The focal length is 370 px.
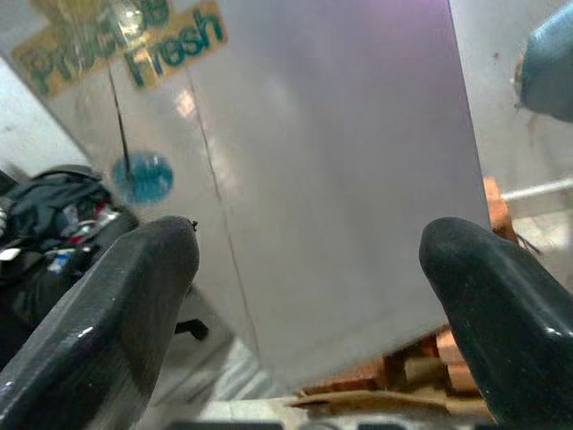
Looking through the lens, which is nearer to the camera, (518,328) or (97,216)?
(518,328)

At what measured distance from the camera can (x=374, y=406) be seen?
2.799 feet

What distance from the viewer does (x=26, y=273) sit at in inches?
33.28

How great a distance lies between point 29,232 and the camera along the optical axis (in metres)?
0.928

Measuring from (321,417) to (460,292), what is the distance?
36.76 inches

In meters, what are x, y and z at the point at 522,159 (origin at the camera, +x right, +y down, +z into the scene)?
(0.605, -0.153, 0.919)

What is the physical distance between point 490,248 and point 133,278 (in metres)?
0.072

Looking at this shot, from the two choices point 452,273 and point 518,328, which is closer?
point 518,328

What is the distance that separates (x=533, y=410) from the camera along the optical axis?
6.3cm

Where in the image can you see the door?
[304, 161]

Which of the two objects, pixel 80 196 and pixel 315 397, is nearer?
pixel 315 397

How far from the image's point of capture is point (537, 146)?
89.2cm

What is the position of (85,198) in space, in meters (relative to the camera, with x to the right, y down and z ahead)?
(-0.570, -0.056, 1.016)

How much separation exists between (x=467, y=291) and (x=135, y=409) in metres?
0.073

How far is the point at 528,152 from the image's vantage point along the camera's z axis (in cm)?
90.7

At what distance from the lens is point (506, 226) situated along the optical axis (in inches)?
32.48

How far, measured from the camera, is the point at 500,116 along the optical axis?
86.4 centimetres

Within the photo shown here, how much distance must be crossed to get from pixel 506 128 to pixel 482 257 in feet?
3.194
